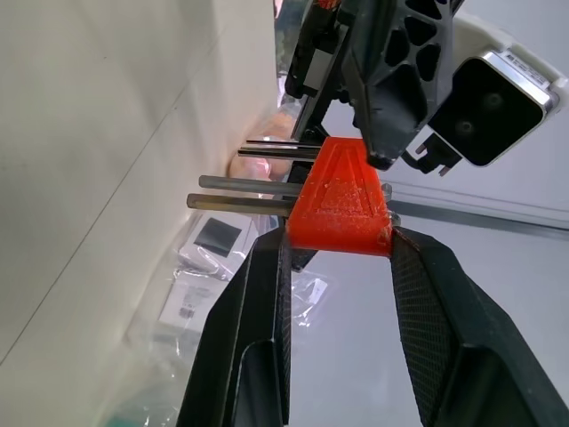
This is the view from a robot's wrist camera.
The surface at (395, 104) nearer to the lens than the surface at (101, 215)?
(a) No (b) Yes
b

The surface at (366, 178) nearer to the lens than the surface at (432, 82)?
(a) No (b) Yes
a

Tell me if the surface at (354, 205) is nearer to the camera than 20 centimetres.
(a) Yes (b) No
a

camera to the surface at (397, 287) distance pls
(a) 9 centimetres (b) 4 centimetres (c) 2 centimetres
a

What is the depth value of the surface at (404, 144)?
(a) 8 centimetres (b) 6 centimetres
a

